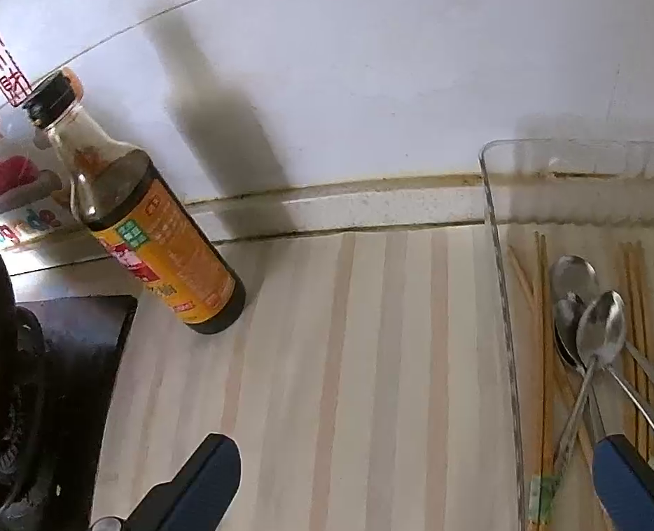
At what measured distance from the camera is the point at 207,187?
1.237 ft

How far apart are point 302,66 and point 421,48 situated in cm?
7.8

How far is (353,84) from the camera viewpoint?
0.887ft

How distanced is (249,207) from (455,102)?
7.79 inches

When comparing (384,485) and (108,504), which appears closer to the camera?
(384,485)

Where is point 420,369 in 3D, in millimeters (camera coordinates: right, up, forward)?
(65, -74, 292)

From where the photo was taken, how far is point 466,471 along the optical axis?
9.58 inches

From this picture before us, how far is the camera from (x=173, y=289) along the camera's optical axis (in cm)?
30.3

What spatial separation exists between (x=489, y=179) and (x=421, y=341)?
13.7 cm

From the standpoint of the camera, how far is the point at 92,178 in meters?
0.24

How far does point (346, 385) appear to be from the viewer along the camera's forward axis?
0.30 metres

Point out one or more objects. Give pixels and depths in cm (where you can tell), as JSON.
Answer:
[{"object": "clear plastic tray", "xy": [500, 246]}, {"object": "soy sauce bottle", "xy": [152, 228], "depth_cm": 26.2}]

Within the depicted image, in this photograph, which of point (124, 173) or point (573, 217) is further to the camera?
point (573, 217)

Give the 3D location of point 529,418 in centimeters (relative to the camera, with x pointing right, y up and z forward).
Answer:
(13.2, -10.1, 24.8)

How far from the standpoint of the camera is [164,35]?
0.25 meters

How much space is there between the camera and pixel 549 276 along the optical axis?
29.5 centimetres

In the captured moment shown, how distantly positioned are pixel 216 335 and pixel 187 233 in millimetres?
108

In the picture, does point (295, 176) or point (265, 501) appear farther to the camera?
point (295, 176)
